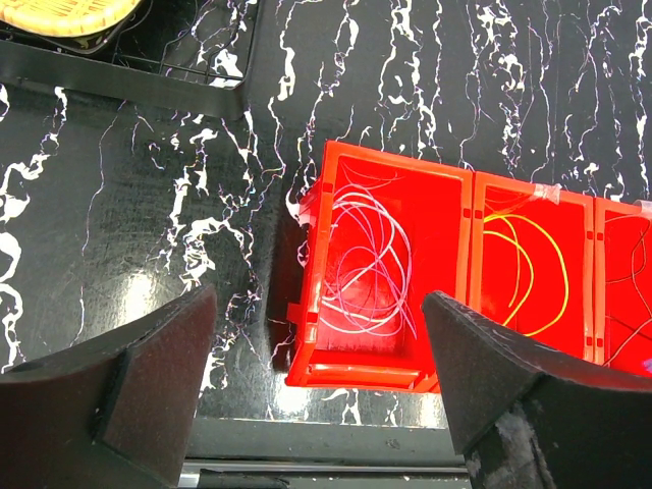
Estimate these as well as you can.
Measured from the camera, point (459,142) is 40.1 centimeters away.
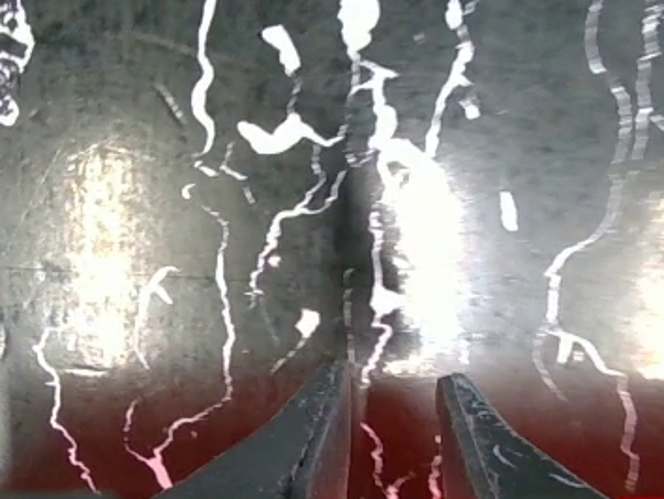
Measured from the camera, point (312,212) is 18.6 centimeters away.
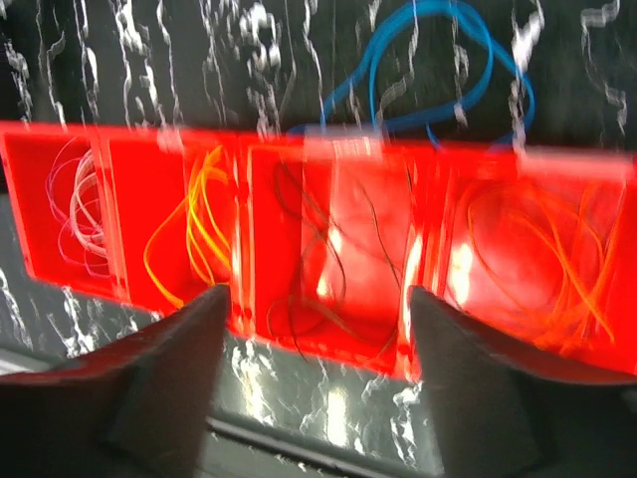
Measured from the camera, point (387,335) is 31.7 centimeters away.
